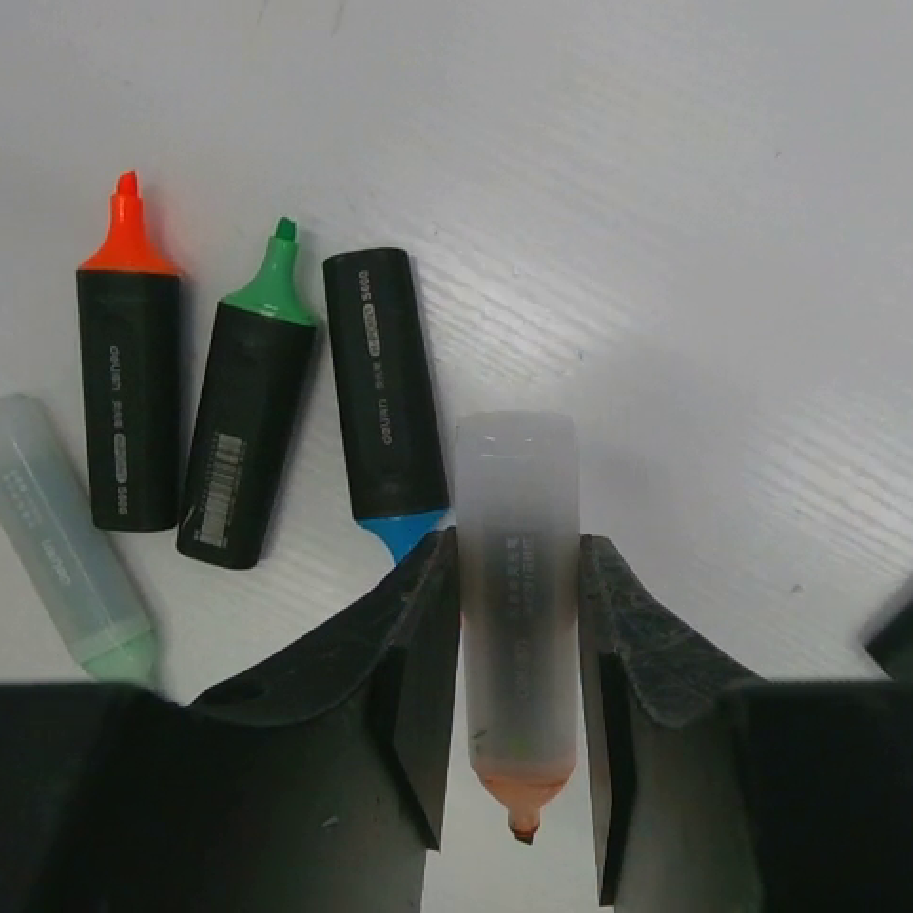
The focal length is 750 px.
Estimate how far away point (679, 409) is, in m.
0.213
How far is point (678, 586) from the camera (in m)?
0.217
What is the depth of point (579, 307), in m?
0.211
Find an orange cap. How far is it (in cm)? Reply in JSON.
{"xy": [124, 252], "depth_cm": 20.2}
